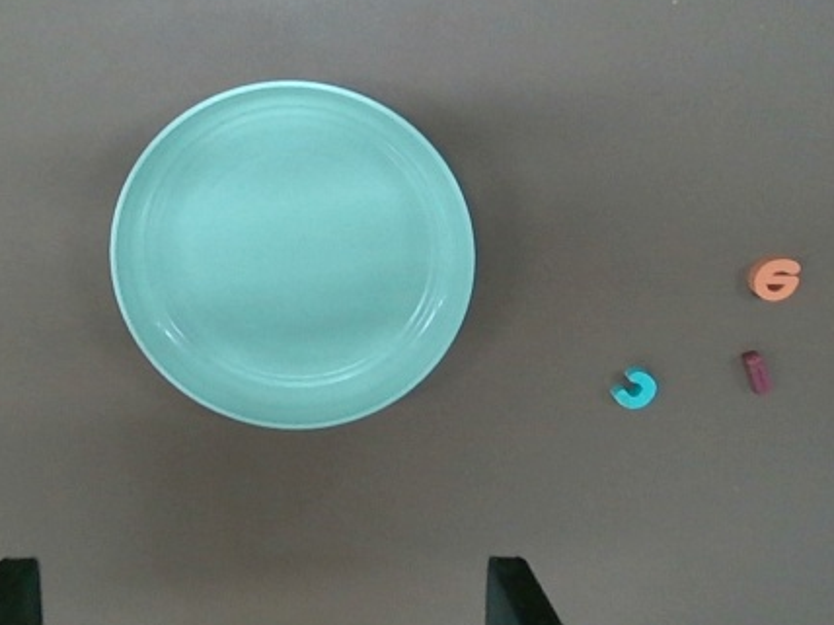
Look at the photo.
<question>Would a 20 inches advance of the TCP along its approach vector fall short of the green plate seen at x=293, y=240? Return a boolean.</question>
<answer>False</answer>
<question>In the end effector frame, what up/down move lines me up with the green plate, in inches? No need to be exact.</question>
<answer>Up: 3 inches</answer>
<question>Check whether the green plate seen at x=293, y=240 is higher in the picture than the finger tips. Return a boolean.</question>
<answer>True</answer>
